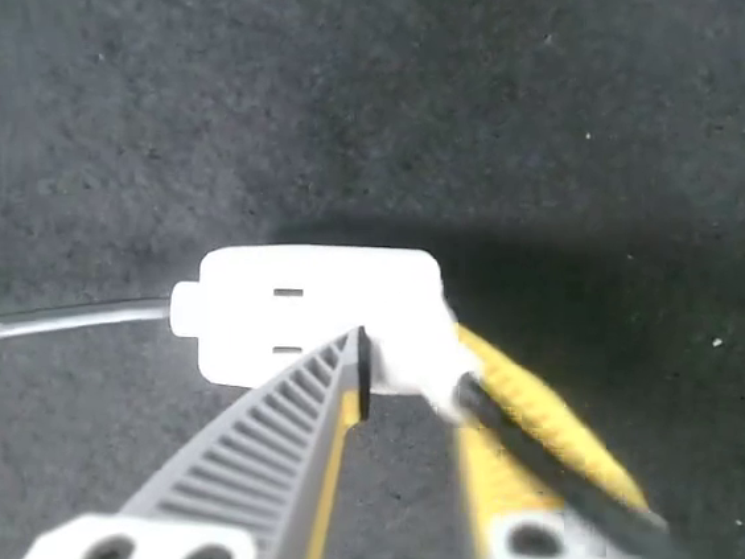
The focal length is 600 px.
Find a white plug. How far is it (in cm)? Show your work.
Location: (262, 305)
Edges: (172, 294), (456, 338)
Span in pixels = sqrt((456 - 172)**2 + (338 - 294)**2) = 287 px
Physical span ~ 6.5 cm
Depth = focal length * physical span / span in pixels = 600 * 6.5 / 287 = 13.6 cm
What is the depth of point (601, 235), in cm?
13.6
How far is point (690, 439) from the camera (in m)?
0.14
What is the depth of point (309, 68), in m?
0.14
